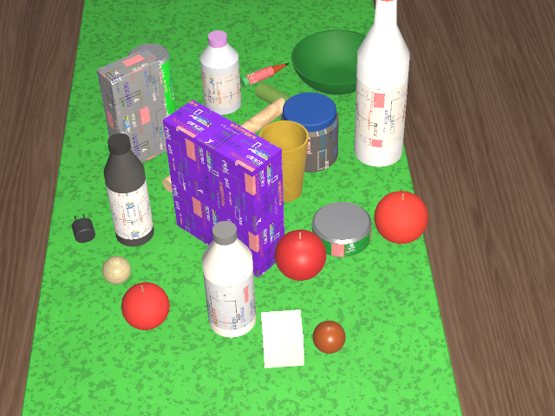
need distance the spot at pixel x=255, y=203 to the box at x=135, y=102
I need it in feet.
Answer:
1.0ft.
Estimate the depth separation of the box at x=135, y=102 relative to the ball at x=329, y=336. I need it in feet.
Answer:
0.7ft.
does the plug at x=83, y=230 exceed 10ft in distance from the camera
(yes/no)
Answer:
No.
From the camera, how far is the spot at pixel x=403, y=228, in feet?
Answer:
4.6ft.
